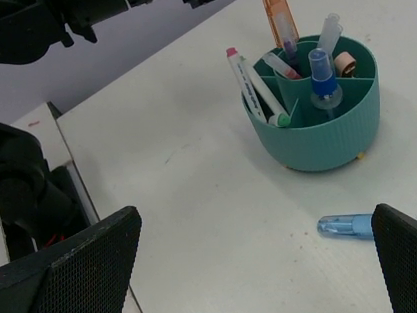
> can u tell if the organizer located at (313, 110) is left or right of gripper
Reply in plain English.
With respect to the fingers, the organizer located at (313, 110) is located on the right.
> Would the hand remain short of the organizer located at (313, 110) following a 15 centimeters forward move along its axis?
yes
